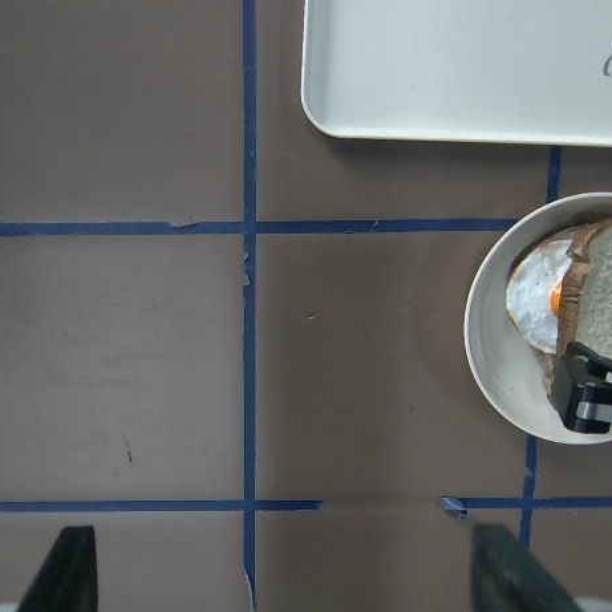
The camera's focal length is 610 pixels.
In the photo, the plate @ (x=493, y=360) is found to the right of the gripper.
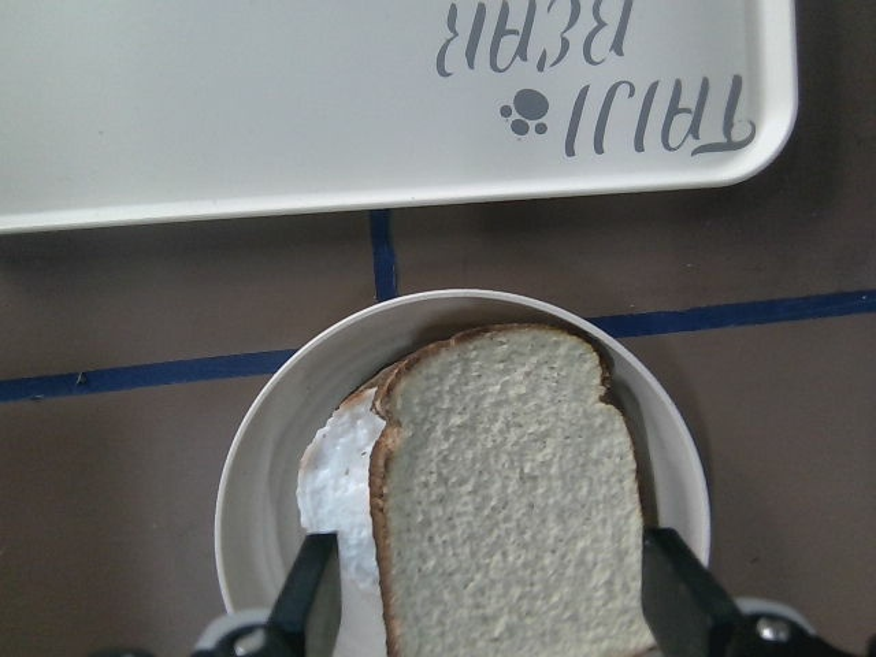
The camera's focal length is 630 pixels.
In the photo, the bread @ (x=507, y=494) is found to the right of the gripper.
